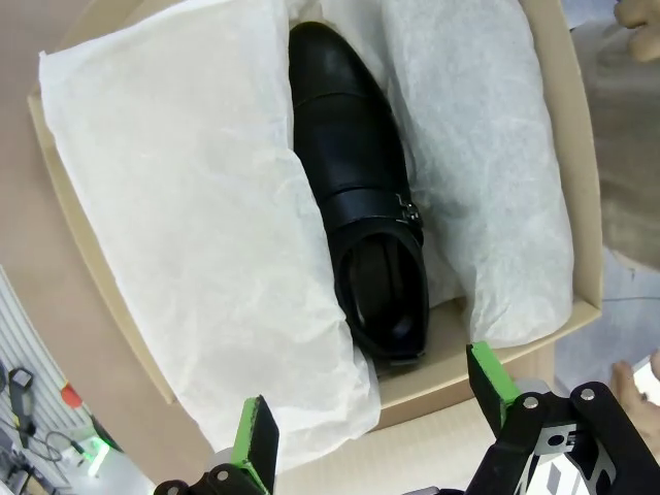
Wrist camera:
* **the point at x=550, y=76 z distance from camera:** 20.3 centimetres
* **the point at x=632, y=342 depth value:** 151.5 centimetres
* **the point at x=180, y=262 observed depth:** 20.3 centimetres
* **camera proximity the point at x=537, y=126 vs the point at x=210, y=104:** the point at x=210, y=104
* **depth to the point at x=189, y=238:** 20.0 centimetres
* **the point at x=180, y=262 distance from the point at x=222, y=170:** 5.8 centimetres
